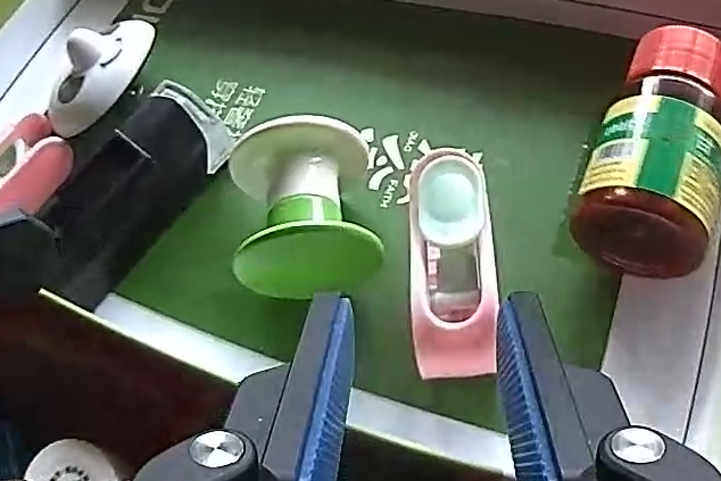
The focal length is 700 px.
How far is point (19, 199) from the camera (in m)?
0.174
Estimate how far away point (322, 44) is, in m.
0.216
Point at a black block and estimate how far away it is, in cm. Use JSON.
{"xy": [133, 190], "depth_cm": 16.6}
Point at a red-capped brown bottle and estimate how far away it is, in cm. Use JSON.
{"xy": [656, 162], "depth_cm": 14.1}
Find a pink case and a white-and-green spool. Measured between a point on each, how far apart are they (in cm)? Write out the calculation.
Pink case: pixel (452, 275), depth ~ 14.3 cm
White-and-green spool: pixel (304, 218), depth ~ 15.0 cm
Difference across the image ~ 3.4 cm
Depth difference = 15.0 - 14.3 = 0.7 cm
Straight-line distance = sqrt(difference across the image**2 + depth difference**2) = sqrt(3.4**2 + 0.7**2) = 3.5 cm
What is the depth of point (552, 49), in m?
0.203
